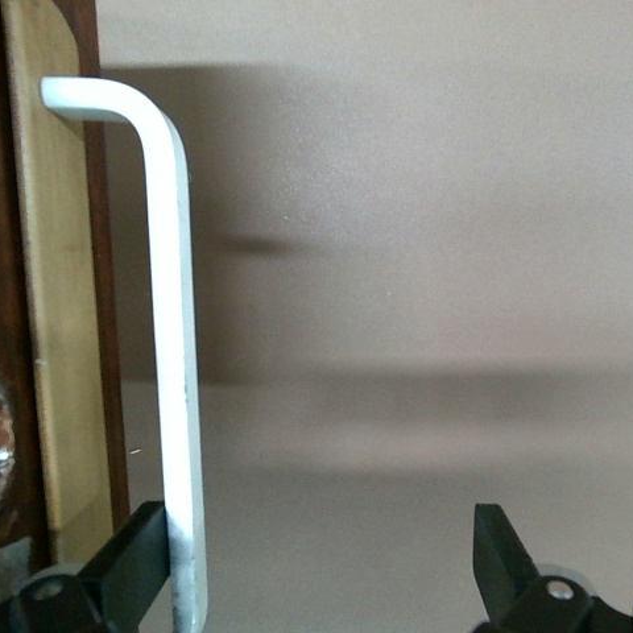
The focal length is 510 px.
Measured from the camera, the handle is 130 millimetres away.
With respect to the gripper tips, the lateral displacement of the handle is 62 millimetres to the left.
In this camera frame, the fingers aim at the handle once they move up.
